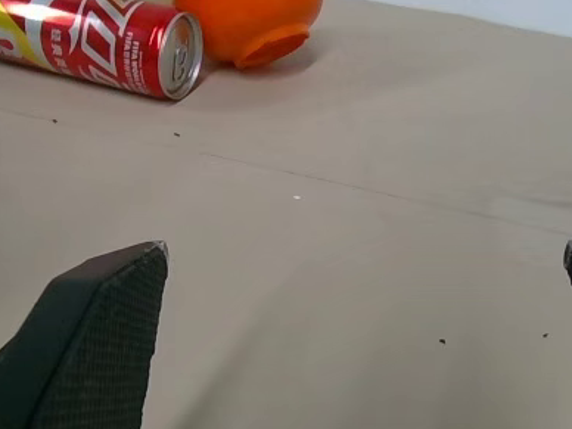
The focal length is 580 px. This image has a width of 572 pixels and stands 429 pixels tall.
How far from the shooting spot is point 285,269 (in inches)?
8.91

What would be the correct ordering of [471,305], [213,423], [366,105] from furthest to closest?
1. [366,105]
2. [471,305]
3. [213,423]

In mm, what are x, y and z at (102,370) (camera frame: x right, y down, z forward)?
(-23, 20, 74)

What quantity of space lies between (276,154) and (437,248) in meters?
0.10

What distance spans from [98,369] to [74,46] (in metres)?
0.31

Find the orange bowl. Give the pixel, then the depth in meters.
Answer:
(251,0), 0.371 meters

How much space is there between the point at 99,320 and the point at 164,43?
0.941ft

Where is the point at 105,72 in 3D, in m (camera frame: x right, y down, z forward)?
(-0.107, -0.084, 0.345)

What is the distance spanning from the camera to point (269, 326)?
200 mm

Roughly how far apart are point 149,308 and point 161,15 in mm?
285

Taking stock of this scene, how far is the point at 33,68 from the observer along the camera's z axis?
1.233 ft

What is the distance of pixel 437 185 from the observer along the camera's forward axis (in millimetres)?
291

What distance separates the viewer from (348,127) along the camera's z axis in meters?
0.33

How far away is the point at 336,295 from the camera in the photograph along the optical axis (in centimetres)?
21.6

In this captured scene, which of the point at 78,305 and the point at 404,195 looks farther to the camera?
the point at 404,195

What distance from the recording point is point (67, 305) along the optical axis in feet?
0.24

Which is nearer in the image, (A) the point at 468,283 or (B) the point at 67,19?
(A) the point at 468,283

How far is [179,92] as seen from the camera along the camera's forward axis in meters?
0.35
